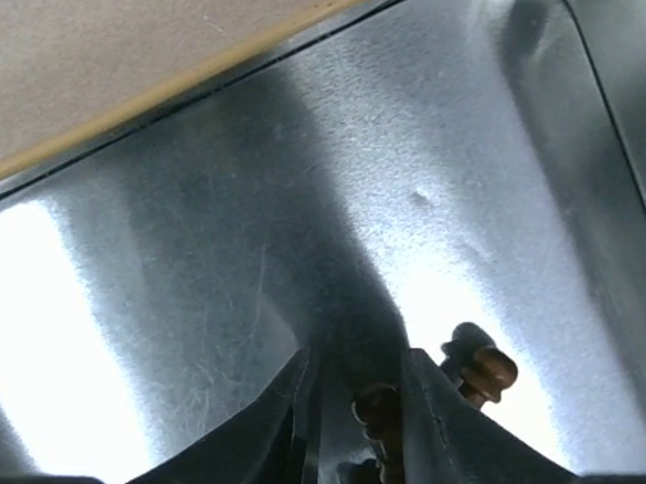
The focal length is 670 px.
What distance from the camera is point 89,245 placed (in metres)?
0.145

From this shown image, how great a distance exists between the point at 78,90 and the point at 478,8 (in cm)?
8.6

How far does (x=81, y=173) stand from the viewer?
0.142m

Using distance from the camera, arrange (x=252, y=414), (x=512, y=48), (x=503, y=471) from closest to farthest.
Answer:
(x=503, y=471), (x=252, y=414), (x=512, y=48)

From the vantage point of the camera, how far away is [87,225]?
14.4 cm

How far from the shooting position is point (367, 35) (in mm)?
143

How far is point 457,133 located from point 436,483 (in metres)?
0.090

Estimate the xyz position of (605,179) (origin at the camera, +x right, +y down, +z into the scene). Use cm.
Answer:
(6.6, -1.5, 15.1)

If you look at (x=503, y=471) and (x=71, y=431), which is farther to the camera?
(x=71, y=431)

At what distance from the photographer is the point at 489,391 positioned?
0.153m

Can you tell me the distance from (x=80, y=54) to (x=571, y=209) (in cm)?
11.2

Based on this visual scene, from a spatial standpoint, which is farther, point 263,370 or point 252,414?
point 263,370

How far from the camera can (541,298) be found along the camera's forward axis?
0.155 m

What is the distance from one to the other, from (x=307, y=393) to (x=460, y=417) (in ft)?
0.095

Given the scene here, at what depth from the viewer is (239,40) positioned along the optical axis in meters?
0.145

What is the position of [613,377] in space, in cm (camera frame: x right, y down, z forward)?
(7.3, 3.4, 15.9)

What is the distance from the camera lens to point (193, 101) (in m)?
0.141

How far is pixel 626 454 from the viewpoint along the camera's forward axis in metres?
0.163

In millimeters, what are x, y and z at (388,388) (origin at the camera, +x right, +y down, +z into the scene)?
(16, 35, 156)

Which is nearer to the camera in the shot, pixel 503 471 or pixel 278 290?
pixel 503 471

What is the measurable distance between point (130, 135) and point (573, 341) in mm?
112

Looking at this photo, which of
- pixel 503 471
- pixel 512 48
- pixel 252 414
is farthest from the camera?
pixel 512 48
